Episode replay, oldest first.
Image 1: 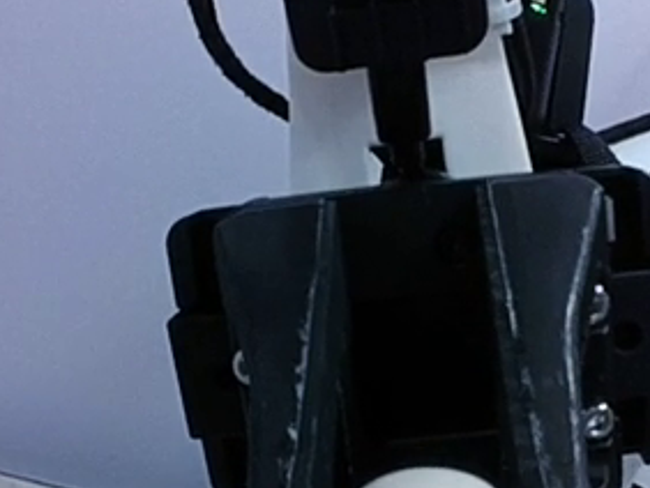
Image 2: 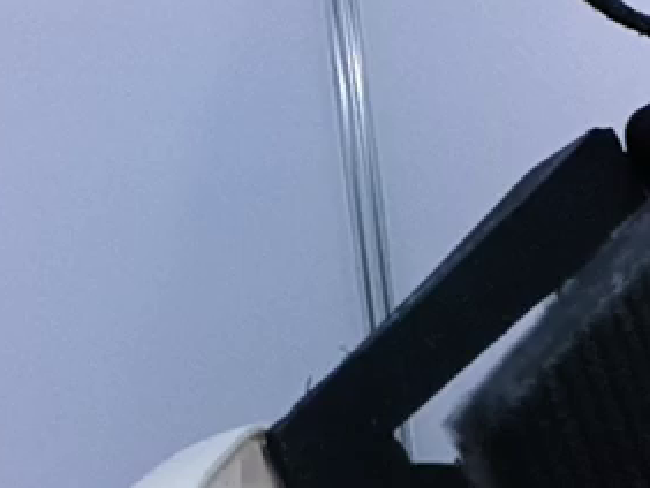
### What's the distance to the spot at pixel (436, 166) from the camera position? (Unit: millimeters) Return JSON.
{"value_mm": 935}

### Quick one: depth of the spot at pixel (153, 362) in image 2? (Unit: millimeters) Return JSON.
{"value_mm": 777}

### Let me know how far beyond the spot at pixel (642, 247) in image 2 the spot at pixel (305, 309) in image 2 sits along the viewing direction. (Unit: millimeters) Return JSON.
{"value_mm": 876}

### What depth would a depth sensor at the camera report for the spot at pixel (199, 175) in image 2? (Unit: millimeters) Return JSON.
{"value_mm": 838}

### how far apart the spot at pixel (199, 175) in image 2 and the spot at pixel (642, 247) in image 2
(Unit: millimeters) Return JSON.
{"value_mm": 803}

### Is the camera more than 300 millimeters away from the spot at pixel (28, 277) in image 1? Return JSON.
{"value": true}

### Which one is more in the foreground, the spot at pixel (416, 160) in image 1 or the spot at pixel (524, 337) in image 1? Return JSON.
{"value": "spot at pixel (524, 337) in image 1"}

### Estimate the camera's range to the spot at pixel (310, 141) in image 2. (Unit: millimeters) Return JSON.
{"value_mm": 957}

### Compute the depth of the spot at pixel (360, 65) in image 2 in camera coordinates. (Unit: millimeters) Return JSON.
{"value_mm": 995}

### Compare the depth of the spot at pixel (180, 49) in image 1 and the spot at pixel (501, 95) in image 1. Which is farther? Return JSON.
{"value": "spot at pixel (180, 49) in image 1"}

